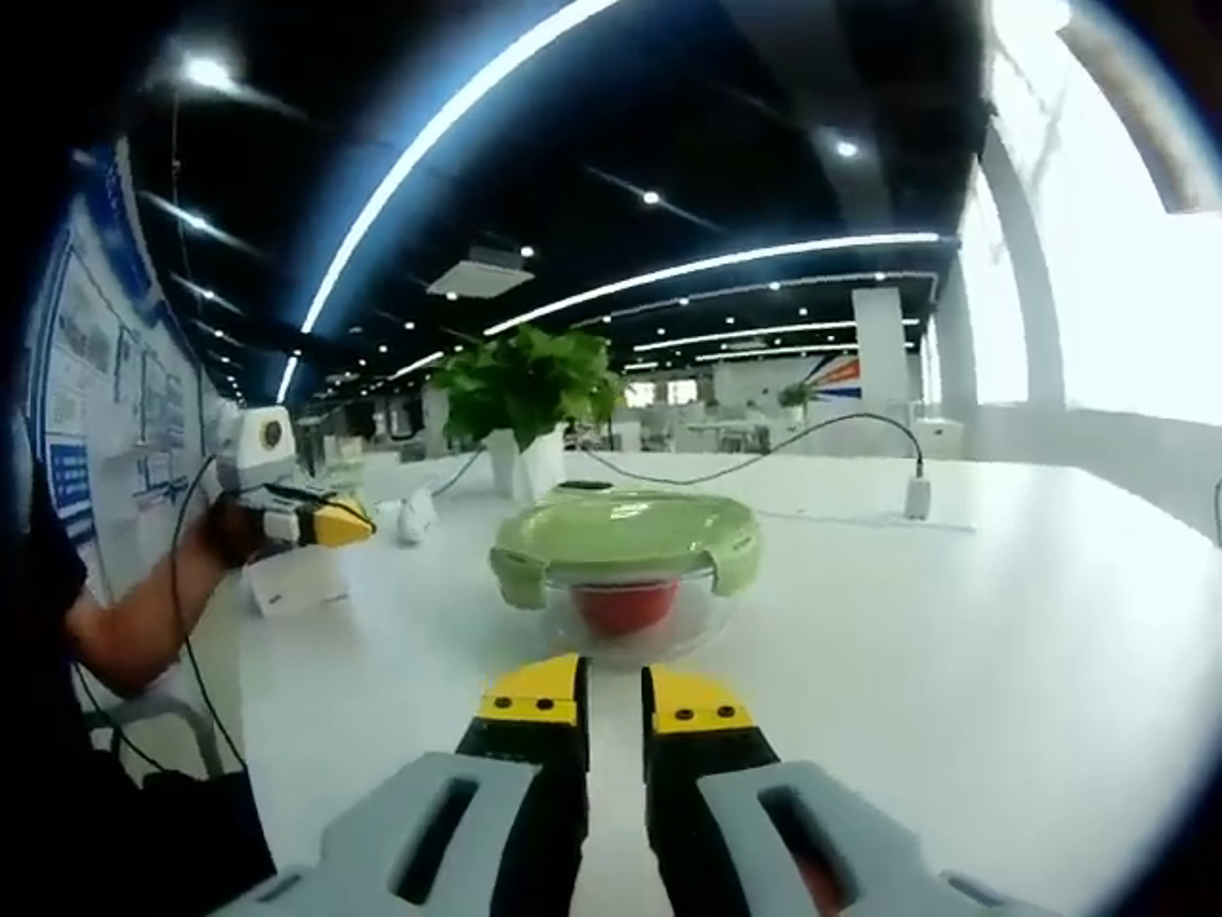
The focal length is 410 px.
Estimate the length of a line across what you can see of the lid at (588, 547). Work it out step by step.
Real span ≈ 15.3 cm
Opposite edges: (491, 553), (758, 537)
Apparent span = √((758 − 491)² + (553 − 537)²) = 267 px
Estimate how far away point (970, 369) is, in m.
3.052
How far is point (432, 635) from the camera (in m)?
0.246
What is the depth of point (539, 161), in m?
2.408
